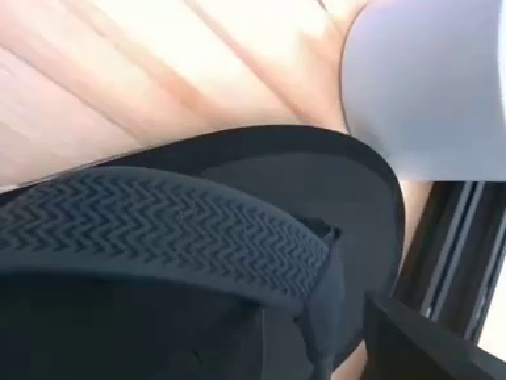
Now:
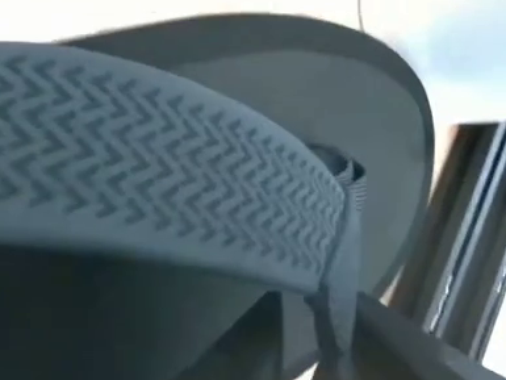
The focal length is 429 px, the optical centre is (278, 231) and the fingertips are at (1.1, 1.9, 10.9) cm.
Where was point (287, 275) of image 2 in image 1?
[278, 300]
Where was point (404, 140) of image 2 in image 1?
[379, 209]
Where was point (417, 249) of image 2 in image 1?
[400, 281]
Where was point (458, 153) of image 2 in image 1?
[433, 202]
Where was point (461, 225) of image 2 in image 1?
[438, 261]
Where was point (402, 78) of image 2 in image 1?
[372, 165]
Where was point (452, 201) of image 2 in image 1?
[430, 241]
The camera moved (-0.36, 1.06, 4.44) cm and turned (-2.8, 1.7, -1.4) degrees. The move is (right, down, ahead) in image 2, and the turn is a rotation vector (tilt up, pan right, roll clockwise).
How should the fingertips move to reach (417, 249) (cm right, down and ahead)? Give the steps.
Same point in image 1: (400, 281)
Lens distortion: small
Without the rotation = (400, 281) rotated by (2.8, -1.7, 1.4) degrees = (385, 262)
Parallax in x = 385 - 417 = -32 px
Pixels from centre = 385 - 278 = 107 px
Depth = (focal length * move right - pixels from centre * move ahead) / parallax = (429 * (-0.36) - 107 * 4.44) / (-32) = (-154.44 - 475.08) / (-32) = -629.52 / (-32) = 19.7 cm
Right of the camera = (x - centre x) * depth / focal length = (417 - 278) * 19.7 / 429 = 6.4 cm
Down from the camera = (y - centre y) * depth / focal length = (249 - 231) * 19.7 / 429 = 0.8 cm
From the fingertips = (right, down, depth) - fingertips = (6.4, 0.8, 19.7) - (1.1, 1.9, 10.9) = (5.3, -1.1, 8.8) cm
Between the fingers? no
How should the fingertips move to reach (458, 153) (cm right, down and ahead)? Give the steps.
Same point in image 1: (433, 202)
Lens distortion: small
Without the rotation = (433, 202) rotated by (2.8, -1.7, 1.4) degrees = (420, 185)
Parallax in x = 420 - 458 = -38 px
Pixels from centre = 420 - 278 = 142 px
Depth = (focal length * move right - pixels from centre * move ahead) / parallax = (429 * (-0.36) - 142 * 4.44) / (-38) = (-154.44 - 630.48) / (-38) = -784.92 / (-38) = 20.7 cm
Right of the camera = (x - centre x) * depth / focal length = (458 - 278) * 20.7 / 429 = 8.7 cm
Down from the camera = (y - centre y) * depth / focal length = (153 - 231) * 20.7 / 429 = -3.8 cm
From the fingertips = (right, down, depth) - fingertips = (8.7, -3.8, 20.7) - (1.1, 1.9, 10.9) = (7.6, -5.7, 9.8) cm
Between the fingers? no
